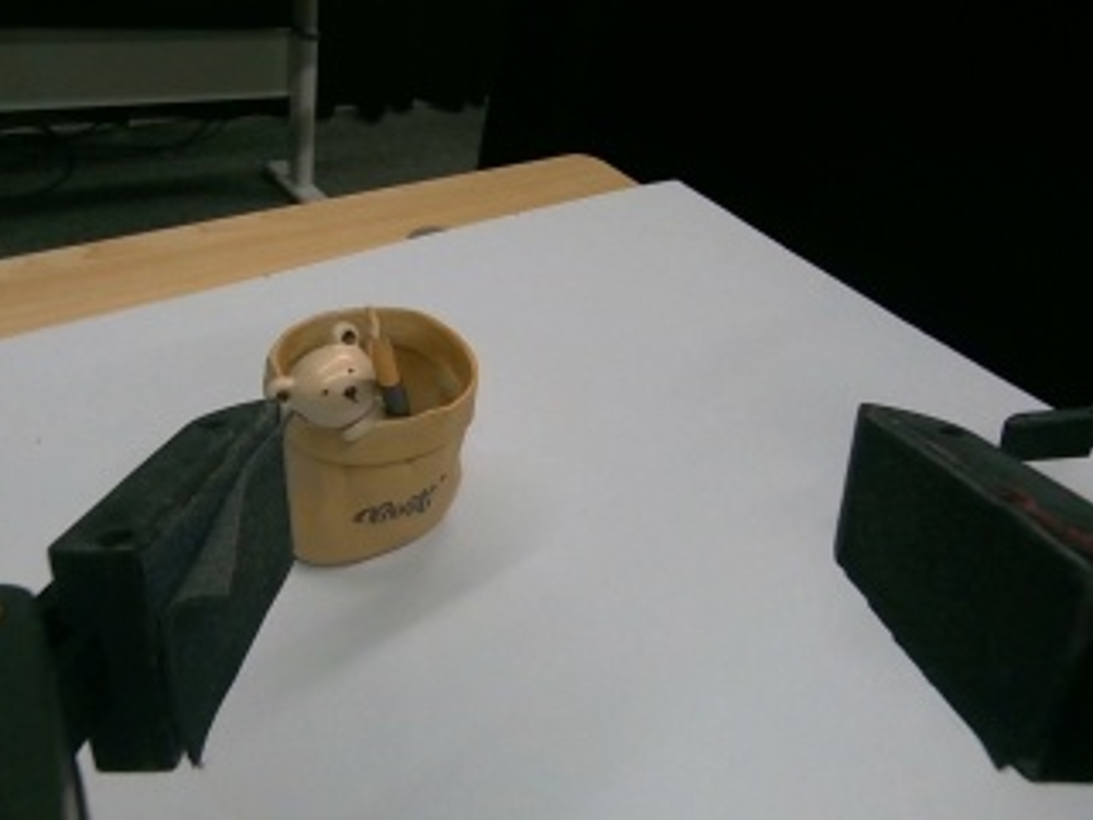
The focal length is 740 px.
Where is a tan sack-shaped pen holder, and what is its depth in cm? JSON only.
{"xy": [374, 483], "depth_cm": 26.8}
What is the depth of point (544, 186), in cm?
64.3
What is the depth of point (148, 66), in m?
1.508
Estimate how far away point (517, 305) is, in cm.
46.3
